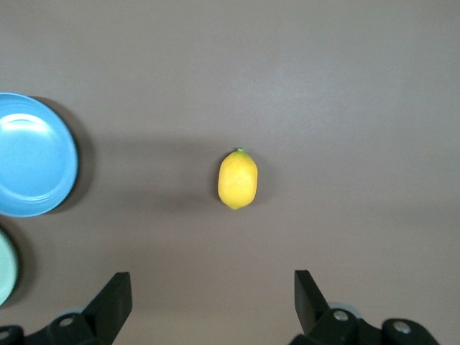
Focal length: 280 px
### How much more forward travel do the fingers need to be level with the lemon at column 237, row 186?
0.252 metres along the approach axis.

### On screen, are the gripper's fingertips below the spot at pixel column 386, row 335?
No.

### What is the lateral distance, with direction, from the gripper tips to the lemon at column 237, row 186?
Looks like 0.022 metres right.

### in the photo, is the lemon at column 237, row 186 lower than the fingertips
No.

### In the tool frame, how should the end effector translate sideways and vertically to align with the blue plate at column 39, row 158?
Move the gripper 0.305 metres left and 0.051 metres up.

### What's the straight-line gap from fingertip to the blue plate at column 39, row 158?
My estimate: 0.432 metres.

